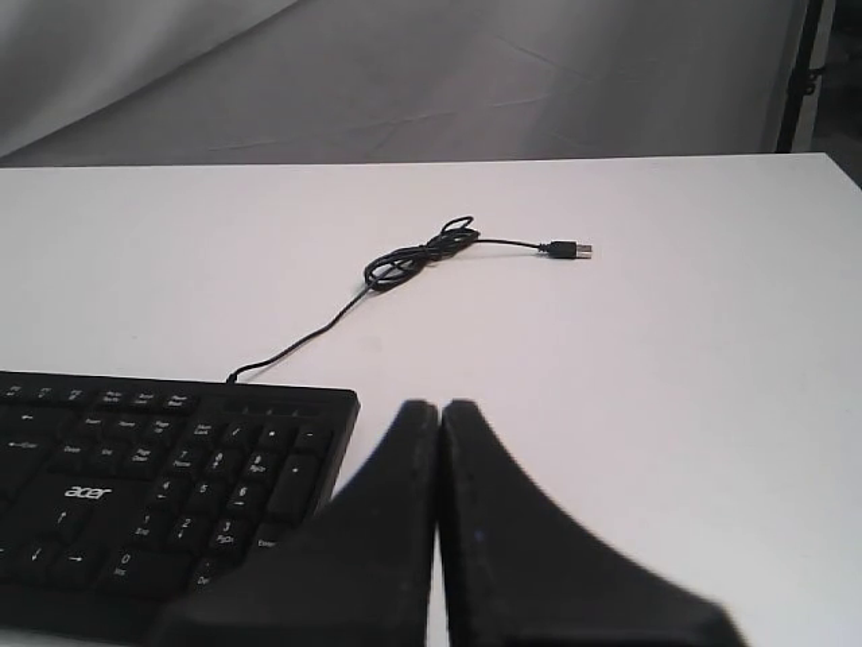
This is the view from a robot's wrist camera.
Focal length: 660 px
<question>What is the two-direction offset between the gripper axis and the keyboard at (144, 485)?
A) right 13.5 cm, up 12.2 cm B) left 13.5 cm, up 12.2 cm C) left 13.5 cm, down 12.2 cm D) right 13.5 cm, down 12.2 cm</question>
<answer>C</answer>
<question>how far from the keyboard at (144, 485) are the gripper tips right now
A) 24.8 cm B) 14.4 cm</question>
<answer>A</answer>
